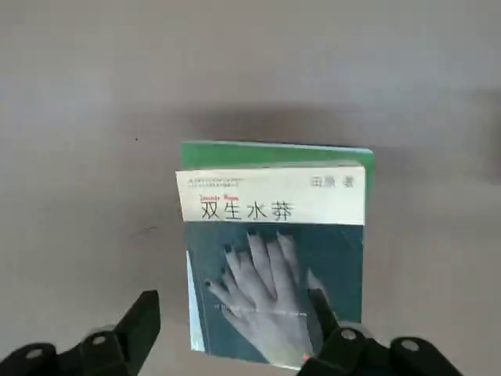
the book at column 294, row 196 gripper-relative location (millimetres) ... right by 45; up by 36; forward by 109
